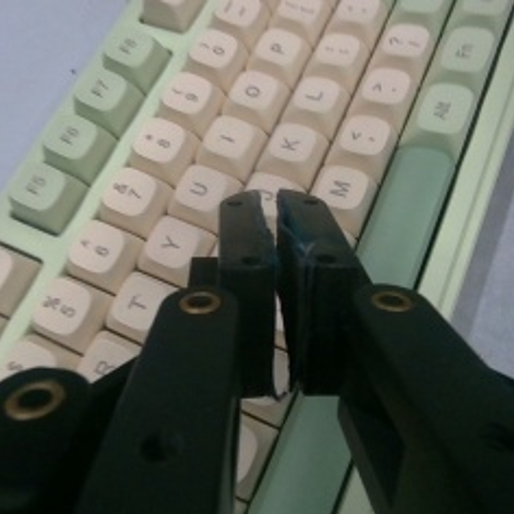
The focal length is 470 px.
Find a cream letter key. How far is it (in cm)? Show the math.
Location: (142, 197)
Opposite edges: (108, 189), (162, 213)
Size in the image = sqrt((162 - 108)^2 + (213 - 189)^2) = 59 px
Actual size ≈ 1.7 cm
Distance from the camera = focal length * actual size / size in the image = 470 * 1.7 / 59 = 13.5 cm
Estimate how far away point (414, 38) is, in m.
0.149
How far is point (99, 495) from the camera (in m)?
0.047
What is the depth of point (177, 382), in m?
0.061
